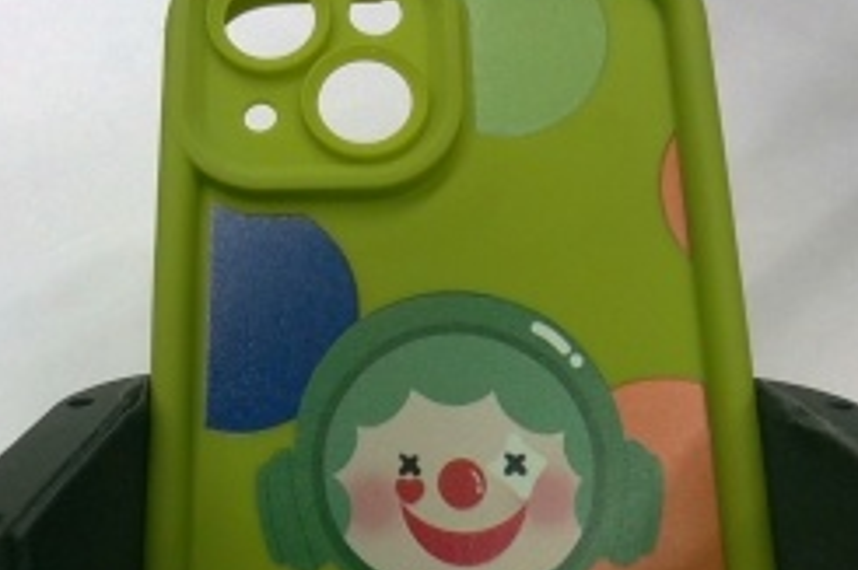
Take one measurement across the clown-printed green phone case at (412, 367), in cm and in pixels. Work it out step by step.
True size ≈ 6.6 cm
Edges: (155, 367), (747, 367)
Apparent size = 747 - 155 = 592 px
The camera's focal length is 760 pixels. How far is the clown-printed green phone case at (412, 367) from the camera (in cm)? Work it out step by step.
Depth = focal length · true size / apparent size = 760 · 6.6 / 592 = 8.5 cm
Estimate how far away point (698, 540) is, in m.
0.082
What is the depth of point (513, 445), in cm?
8.3
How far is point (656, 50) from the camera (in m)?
0.092
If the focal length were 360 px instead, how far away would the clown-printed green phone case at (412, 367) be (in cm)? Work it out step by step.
Depth = focal length · true size / apparent size = 360 · 6.6 / 592 = 4.0 cm
